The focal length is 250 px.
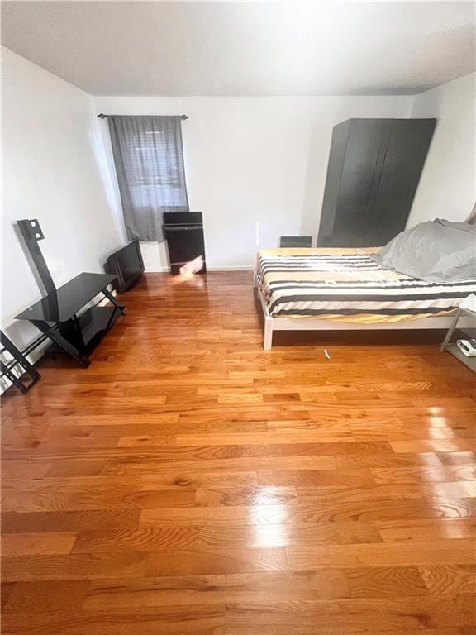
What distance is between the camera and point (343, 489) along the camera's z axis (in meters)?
1.26

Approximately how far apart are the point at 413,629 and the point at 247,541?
0.61 meters

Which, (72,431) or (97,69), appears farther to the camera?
(97,69)

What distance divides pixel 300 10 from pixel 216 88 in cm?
172

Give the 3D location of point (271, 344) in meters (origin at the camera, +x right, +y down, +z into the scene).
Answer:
(0.30, 0.24, 2.27)

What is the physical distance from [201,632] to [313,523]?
22.0 inches

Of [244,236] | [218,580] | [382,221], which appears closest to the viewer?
[218,580]

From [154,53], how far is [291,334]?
8.34ft

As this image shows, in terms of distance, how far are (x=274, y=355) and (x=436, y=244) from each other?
172 centimetres

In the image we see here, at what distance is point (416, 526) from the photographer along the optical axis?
113 cm

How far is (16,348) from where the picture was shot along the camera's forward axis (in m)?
1.89

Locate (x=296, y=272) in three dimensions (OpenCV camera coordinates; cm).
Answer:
(55, -43, 241)

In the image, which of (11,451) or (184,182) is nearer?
(11,451)

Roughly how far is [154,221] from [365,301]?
300 cm

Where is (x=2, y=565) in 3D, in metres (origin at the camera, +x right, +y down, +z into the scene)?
(-0.95, 1.00, 1.03)

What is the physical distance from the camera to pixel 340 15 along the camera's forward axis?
1.50 metres

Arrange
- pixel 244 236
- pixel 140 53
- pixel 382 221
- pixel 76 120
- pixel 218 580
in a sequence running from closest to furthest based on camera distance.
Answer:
pixel 218 580, pixel 140 53, pixel 76 120, pixel 382 221, pixel 244 236

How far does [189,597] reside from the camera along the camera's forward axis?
3.12 feet

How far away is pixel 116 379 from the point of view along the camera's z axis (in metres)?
1.95

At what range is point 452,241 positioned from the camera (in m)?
2.19

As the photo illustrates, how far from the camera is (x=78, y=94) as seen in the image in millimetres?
2803

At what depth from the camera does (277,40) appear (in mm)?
1787

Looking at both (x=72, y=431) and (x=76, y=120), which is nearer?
(x=72, y=431)
